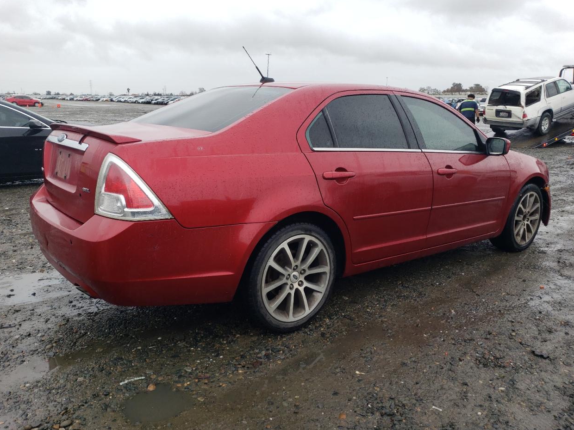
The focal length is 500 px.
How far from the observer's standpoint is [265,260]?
117 inches

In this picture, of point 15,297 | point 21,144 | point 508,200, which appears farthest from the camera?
point 21,144

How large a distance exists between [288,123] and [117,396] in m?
1.84

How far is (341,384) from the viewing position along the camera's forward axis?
105 inches

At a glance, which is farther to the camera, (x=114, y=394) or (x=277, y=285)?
(x=277, y=285)

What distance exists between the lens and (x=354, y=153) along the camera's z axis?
3426 mm

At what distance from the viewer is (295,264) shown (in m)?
3.18

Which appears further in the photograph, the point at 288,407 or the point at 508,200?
the point at 508,200

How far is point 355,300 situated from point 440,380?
120 centimetres

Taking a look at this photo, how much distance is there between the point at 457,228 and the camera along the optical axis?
4.24 m

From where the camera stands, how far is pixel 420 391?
2630mm

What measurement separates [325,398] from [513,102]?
18348 mm

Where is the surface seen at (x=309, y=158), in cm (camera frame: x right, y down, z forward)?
(14, -36, 318)

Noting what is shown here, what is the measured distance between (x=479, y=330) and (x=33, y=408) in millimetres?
2669

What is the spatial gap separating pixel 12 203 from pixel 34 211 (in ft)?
14.5

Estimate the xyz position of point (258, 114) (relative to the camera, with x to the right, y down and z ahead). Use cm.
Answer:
(-18, -62, 313)

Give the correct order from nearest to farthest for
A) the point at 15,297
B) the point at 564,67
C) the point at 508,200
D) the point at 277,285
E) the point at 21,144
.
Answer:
the point at 277,285 < the point at 15,297 < the point at 508,200 < the point at 21,144 < the point at 564,67

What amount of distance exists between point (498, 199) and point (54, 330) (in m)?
3.76

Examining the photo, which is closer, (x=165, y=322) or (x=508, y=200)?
(x=165, y=322)

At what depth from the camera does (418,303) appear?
149 inches

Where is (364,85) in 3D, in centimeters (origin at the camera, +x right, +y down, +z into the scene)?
(59, -98, 383)

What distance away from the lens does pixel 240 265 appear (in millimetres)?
2895

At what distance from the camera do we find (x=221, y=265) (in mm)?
2837
